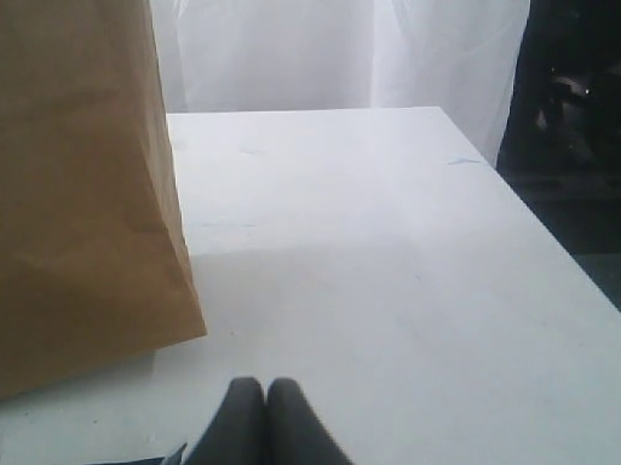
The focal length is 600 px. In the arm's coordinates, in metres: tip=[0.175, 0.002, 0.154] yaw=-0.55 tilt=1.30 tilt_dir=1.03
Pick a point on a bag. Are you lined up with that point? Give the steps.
Bag: pixel (30, 265)
Spot straight below the gripper: below the image
Offset right in the image ~ -0.103 m
Offset up in the image ~ 0.145 m
Image right, in the arm's axes = (cos(yaw), sin(yaw)) = (cos(-0.55), sin(-0.55)) = (0.853, -0.523)
Image up, in the arm's axes = (-sin(yaw), cos(yaw)) = (0.523, 0.853)
Move = offset right * image right + offset up * image up = -0.103 * (0.853, -0.523) + 0.145 * (0.523, 0.853) = (-0.012, 0.178) m
Target = tip + move = (0.175, 0.002) + (-0.012, 0.178) = (0.163, 0.180) m
Length of the move = sqrt((-0.012)**2 + 0.178**2) = 0.178 m
Lined up (within 0.02 m)? 0.178 >= 0.02, so no
